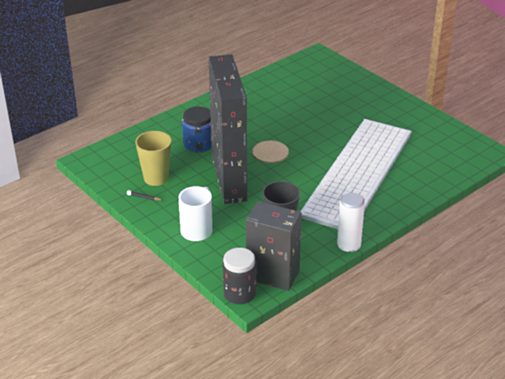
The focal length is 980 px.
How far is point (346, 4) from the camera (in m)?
4.861
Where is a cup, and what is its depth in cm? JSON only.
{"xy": [154, 156], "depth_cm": 231.1}
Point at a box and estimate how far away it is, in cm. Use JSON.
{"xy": [274, 244], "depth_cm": 202.4}
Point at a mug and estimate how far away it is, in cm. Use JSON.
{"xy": [196, 213], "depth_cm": 217.0}
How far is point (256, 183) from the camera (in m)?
2.385
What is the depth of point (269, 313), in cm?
205.3
